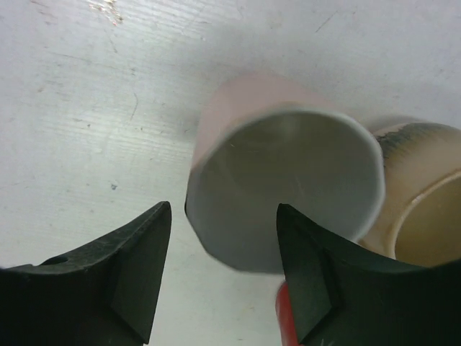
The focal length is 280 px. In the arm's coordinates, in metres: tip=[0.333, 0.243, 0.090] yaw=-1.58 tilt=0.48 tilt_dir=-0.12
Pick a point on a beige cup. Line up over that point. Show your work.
Beige cup: at (425, 181)
Spot straight below the gripper: (223, 207)
Offset right in the image: about 0.105 m
Offset up in the image: about 0.014 m
Image right, in the arm's axes = (cos(yaw), sin(yaw)) = (cos(-1.58), sin(-1.58)) = (-0.009, -1.000)
Image up, in the arm's axes = (-sin(yaw), cos(yaw)) = (1.000, -0.009)
Move = offset right * image right + offset up * image up = 0.105 * (-0.009, -1.000) + 0.014 * (1.000, -0.009) = (0.013, -0.105) m
Goal = tip + move = (0.333, 0.243) + (0.013, -0.105) = (0.346, 0.138) m
Distance to move = sqrt(0.013^2 + (-0.105)^2) = 0.106 m
Lined up to begin with (within 0.02 m)? 0.106 >= 0.02, so no
